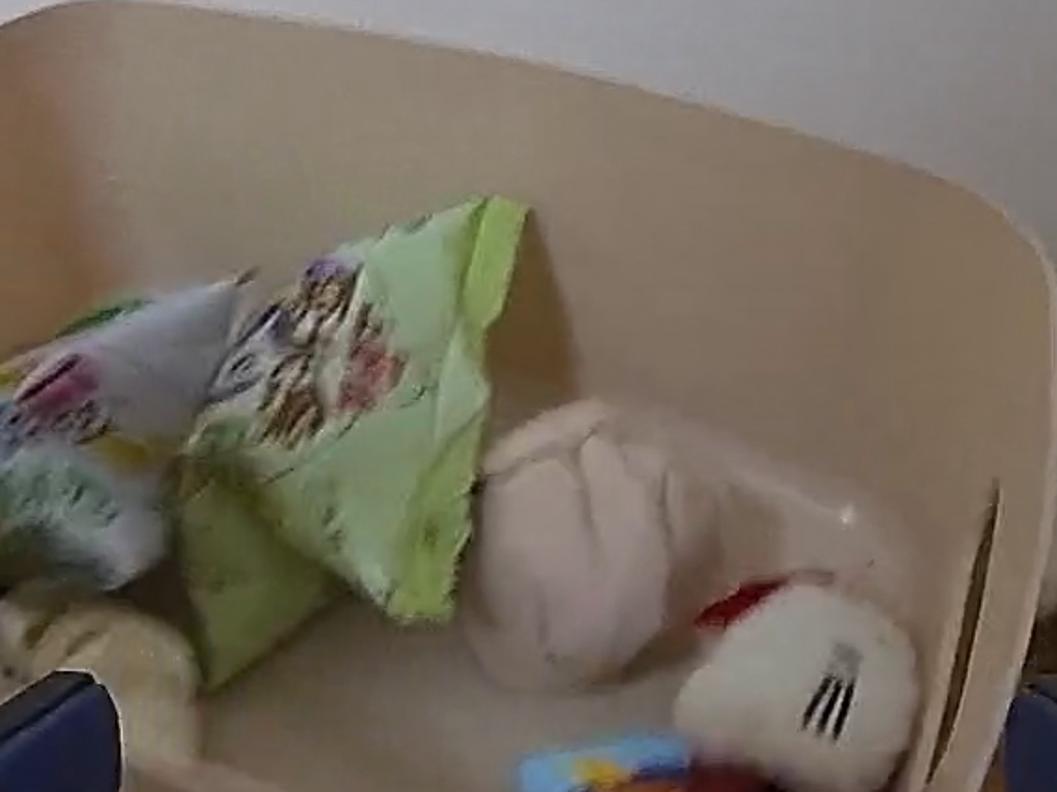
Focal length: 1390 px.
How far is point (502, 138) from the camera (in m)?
0.35
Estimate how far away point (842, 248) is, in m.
0.34
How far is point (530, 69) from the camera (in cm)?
34.1
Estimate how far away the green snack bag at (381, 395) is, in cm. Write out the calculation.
Real span ≈ 6.6 cm
Opposite edges: (221, 366), (488, 416)
Span in pixels = √((488 − 221)² + (416 − 366)²) = 272 px
Distance from the camera = focal length × real span / span in pixels = 1390 × 6.6 / 272 = 33.7 cm
